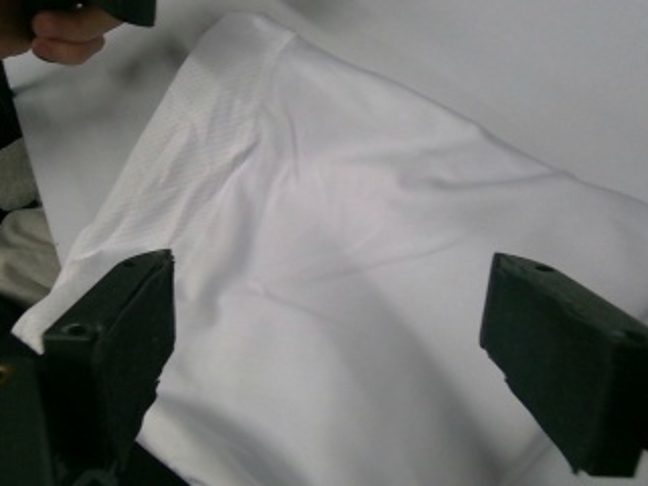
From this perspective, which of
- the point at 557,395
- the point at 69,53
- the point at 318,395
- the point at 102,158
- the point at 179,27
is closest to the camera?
the point at 557,395

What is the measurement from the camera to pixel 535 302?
8.4cm

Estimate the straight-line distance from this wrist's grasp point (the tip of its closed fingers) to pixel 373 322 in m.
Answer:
0.058

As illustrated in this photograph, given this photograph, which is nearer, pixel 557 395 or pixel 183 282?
pixel 557 395

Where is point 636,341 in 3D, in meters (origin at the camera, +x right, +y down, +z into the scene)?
(0.045, 0.014, 0.068)

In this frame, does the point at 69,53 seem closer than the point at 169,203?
No

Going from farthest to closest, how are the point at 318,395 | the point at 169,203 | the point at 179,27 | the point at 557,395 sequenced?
the point at 179,27 → the point at 169,203 → the point at 318,395 → the point at 557,395

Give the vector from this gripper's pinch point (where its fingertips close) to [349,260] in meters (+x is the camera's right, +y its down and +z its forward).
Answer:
(0.011, 0.000, 0.063)

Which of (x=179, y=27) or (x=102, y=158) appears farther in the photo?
(x=179, y=27)

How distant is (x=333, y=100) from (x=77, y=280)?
143 millimetres

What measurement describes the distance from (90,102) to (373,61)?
193mm

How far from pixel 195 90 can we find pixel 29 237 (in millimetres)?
256

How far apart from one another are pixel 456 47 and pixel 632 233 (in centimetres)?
11.2

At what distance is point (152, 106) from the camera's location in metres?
0.258

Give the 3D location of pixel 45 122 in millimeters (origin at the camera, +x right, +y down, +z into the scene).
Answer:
(-195, -85, 291)

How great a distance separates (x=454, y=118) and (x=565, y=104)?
0.042 metres

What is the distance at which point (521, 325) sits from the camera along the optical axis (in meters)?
0.088

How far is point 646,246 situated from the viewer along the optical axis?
0.463 ft

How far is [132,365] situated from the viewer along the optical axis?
74 mm

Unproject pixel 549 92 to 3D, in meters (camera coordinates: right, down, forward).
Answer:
(0.089, -0.060, 0.181)

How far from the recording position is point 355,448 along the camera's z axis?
0.146 m

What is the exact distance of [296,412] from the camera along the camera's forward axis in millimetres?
157

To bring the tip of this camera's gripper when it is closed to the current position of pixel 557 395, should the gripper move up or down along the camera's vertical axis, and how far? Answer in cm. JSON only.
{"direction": "down", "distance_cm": 2.0}

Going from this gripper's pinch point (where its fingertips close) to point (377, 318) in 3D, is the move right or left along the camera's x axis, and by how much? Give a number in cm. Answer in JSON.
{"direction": "right", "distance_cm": 2.0}

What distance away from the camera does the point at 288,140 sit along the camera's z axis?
0.189m

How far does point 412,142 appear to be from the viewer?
6.95 inches

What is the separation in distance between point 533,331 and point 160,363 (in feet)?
0.240
